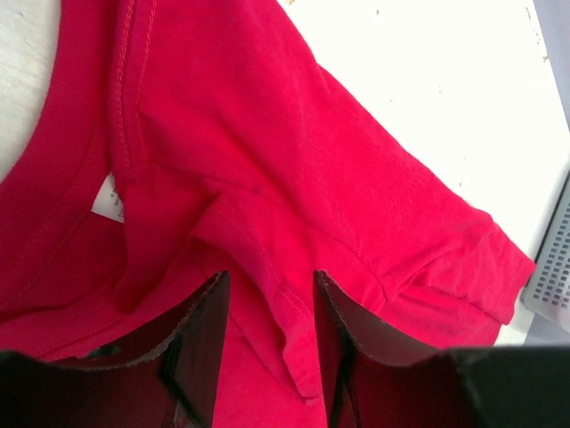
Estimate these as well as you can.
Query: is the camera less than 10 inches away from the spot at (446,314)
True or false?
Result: false
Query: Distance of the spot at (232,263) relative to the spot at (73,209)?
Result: 3.1 inches
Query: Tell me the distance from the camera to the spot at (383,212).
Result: 10.1 inches
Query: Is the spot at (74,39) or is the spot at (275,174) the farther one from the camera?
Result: the spot at (275,174)
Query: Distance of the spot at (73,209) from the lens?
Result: 5.3 inches
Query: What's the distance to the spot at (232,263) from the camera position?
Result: 7.2 inches
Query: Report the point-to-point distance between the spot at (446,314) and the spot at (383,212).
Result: 7.5 inches
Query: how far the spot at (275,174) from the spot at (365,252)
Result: 4.1 inches
